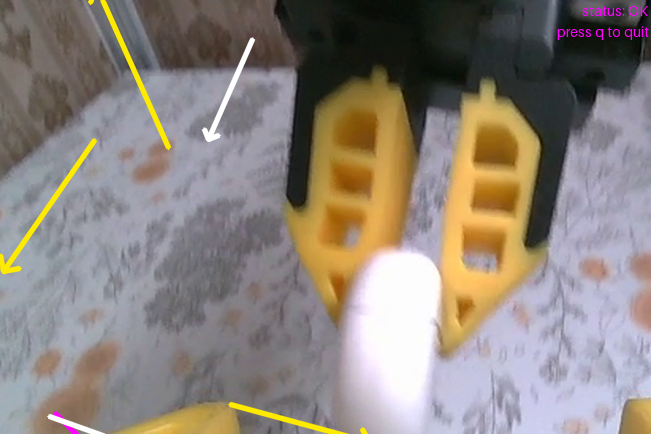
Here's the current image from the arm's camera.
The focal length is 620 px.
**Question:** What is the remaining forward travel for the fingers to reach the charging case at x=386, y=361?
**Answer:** 23 millimeters

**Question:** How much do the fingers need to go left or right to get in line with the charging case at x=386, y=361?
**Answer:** 8 millimeters left

